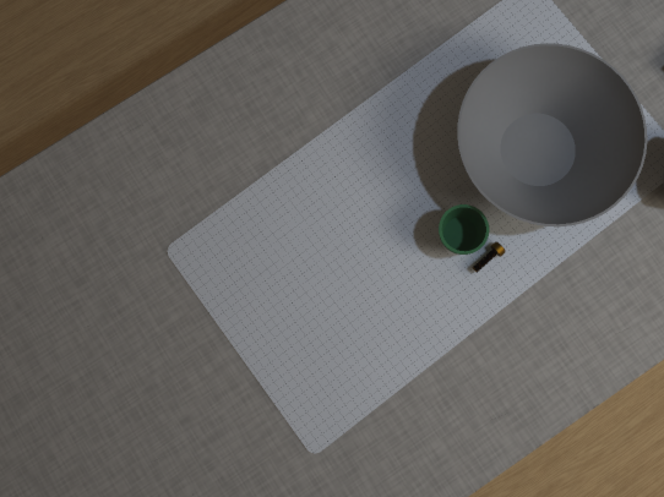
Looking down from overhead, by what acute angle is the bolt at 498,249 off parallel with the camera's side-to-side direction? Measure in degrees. Around 41°.
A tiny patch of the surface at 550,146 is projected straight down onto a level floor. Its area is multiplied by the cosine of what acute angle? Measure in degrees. Around 0°.
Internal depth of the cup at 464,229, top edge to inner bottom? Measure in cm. Around 3.6 centimetres.
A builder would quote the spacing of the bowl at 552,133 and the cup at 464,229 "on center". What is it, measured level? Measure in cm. Around 12.3 centimetres.
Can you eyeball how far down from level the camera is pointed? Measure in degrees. Around 83°.
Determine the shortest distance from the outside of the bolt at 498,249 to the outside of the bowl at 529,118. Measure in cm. Around 4.6 centimetres.
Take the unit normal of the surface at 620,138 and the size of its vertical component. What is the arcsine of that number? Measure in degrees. Around 37°.
